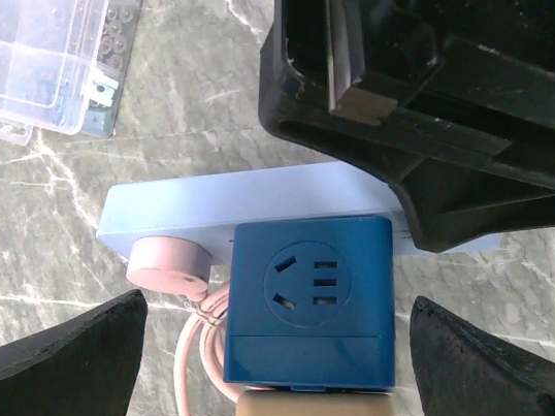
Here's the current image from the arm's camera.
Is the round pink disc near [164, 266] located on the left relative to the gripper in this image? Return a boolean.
True
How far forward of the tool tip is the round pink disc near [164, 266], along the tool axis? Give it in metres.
Roughly 0.031 m
